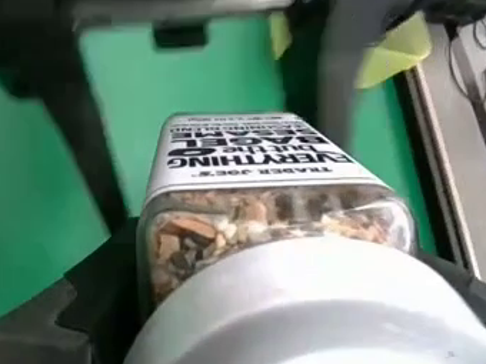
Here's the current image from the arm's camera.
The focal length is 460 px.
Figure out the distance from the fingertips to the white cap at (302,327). It measures 53 millimetres.
